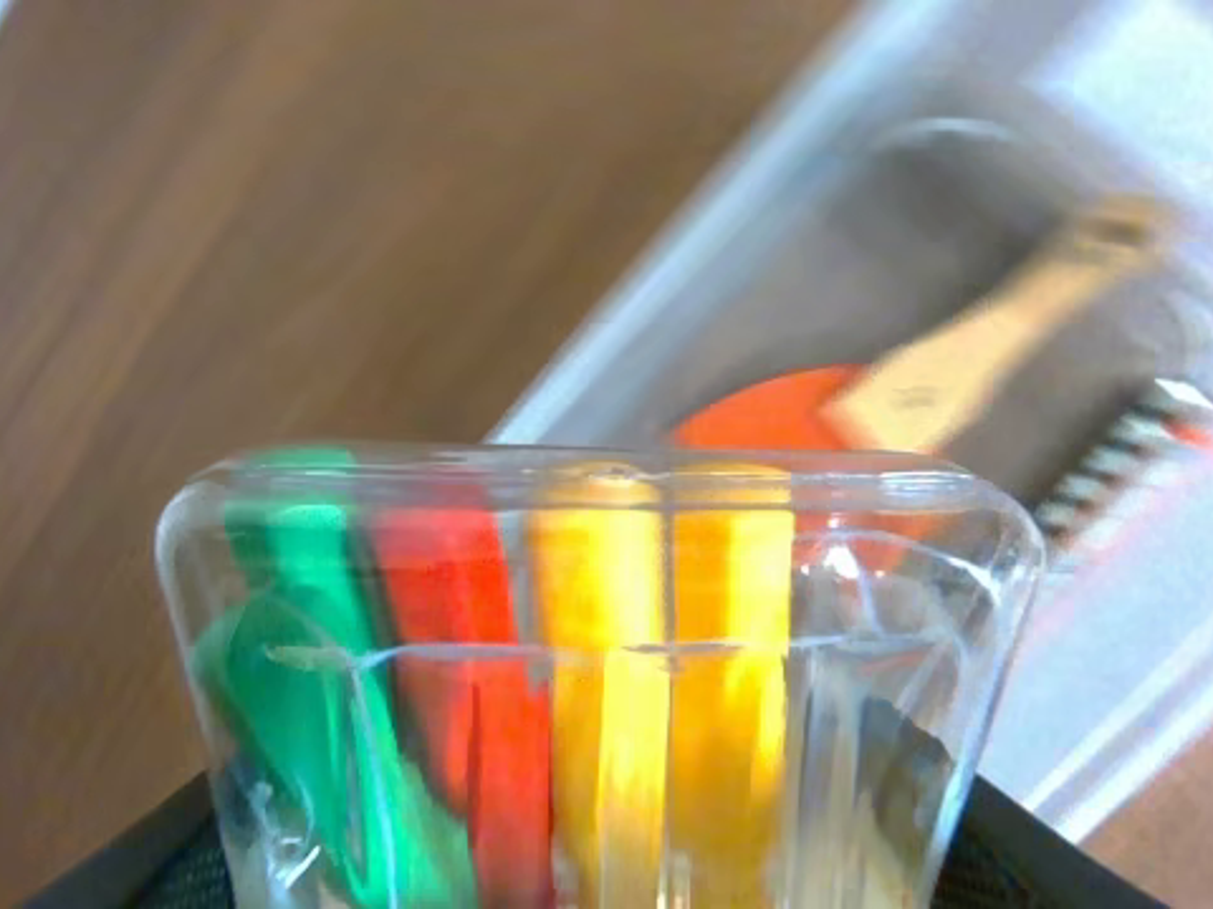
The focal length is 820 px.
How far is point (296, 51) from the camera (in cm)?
35.5
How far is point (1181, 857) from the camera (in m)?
0.300
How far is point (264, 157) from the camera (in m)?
0.358
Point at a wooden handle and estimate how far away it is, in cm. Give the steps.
Location: (918, 400)
Opposite edges: (859, 445), (1159, 202)
Span in the image = √((1159 − 859)² + (445 − 202)²) = 386 px
Real span ≈ 14.2 cm
Distance = focal length × real span ÷ span in the image = 820 × 14.2 ÷ 386 = 30.2 cm
